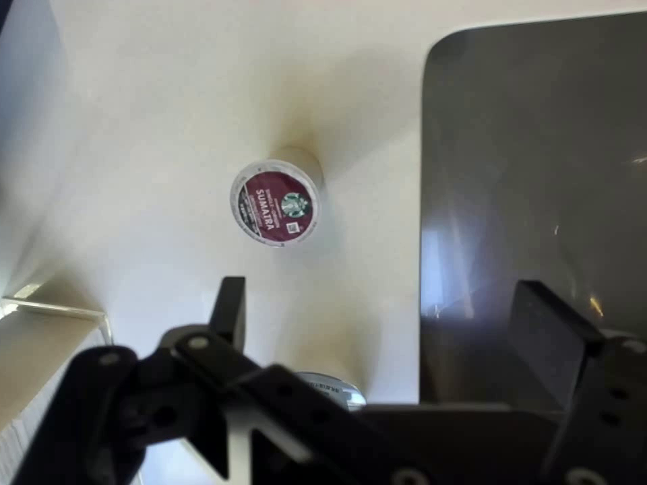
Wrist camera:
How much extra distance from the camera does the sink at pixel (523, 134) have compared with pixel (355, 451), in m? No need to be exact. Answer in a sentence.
It's 0.19 m deeper.
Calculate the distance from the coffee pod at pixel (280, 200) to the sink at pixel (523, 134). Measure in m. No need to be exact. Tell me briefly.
Estimated: 0.13 m.
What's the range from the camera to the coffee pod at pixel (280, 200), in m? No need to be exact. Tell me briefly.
Maybe 0.25 m.
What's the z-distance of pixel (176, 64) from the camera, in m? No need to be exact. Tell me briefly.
Maybe 0.28 m.
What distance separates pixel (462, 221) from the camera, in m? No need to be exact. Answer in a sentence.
It's 0.29 m away.
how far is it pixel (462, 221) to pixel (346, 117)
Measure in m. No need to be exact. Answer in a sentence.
It comes to 0.09 m.
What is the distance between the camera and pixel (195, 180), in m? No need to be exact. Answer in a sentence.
The depth is 0.31 m.
